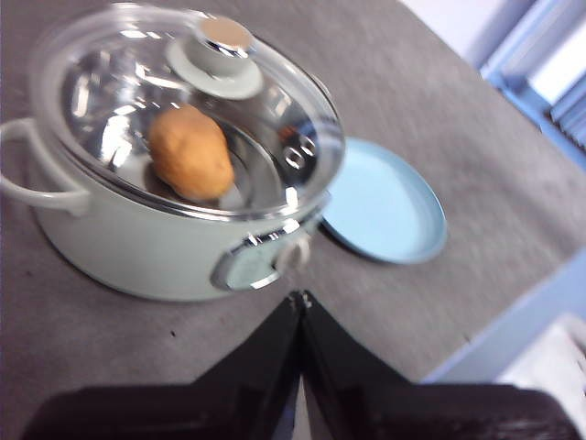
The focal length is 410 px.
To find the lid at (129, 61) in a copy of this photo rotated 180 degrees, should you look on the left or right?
right
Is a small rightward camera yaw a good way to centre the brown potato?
no
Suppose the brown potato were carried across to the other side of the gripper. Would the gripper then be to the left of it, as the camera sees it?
yes
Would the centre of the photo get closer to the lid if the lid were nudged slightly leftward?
no
